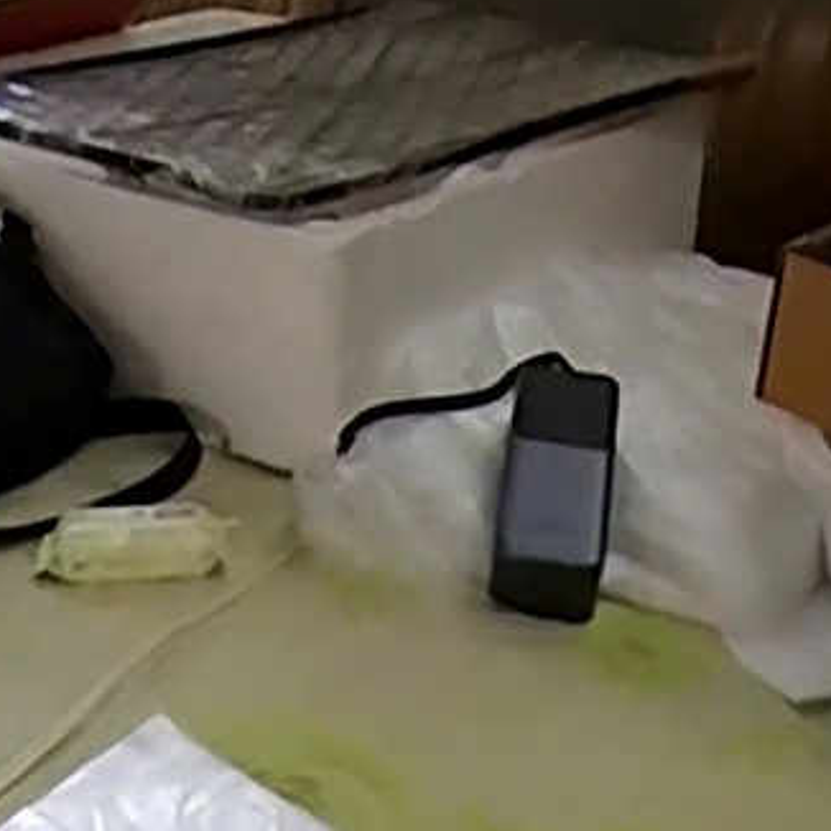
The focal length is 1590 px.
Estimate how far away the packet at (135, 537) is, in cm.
82.2
